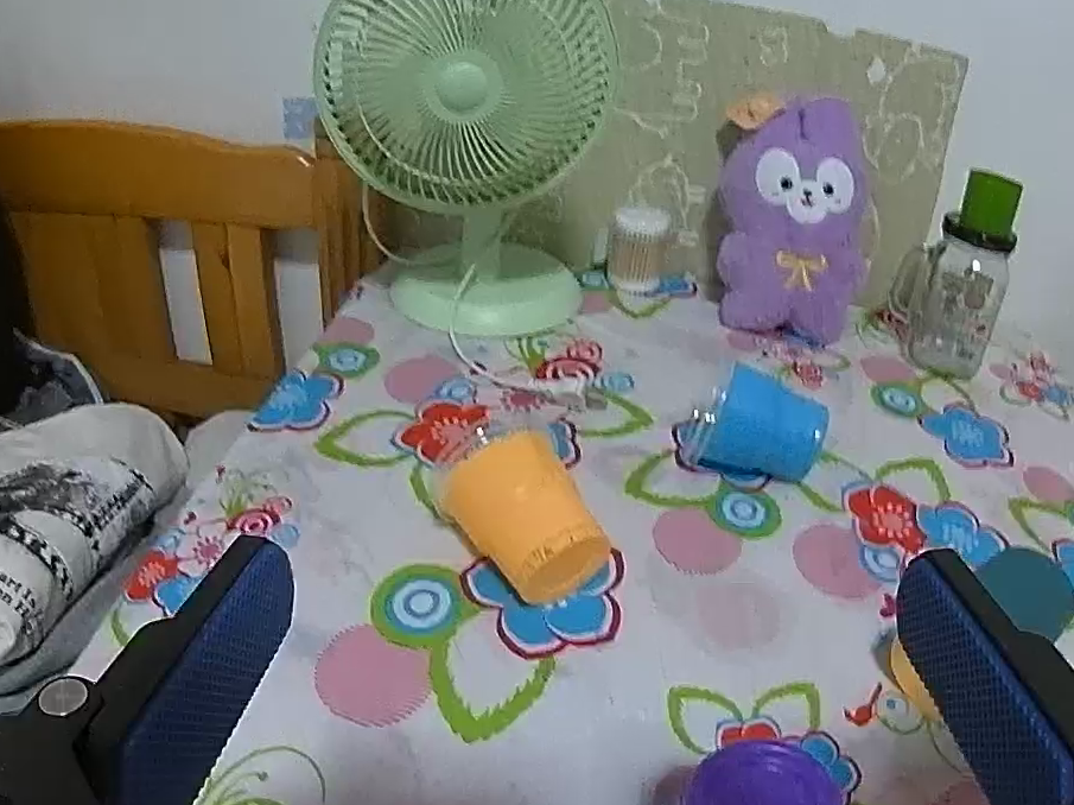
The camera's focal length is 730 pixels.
Q1. If the blue cup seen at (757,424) had been mistakenly moved to exactly where the green fan is, which way would it need to go back in the image, right or left?
A1. Right

Q2. If some code reports x(the blue cup) < x(the green fan) for this photo, which way across the image, right or left, does its x-axis run?
A2. Left

Q3. Is the claim 'the purple plush toy is not on the left side of the photo' correct?
A3. Yes

Q4. If a lidar swept both from the same distance, which of the blue cup or the purple plush toy would it hit with fewer beams?
A4. The blue cup

Q5. Which would take more wrapping paper to cover completely, the blue cup or the purple plush toy?
A5. The purple plush toy

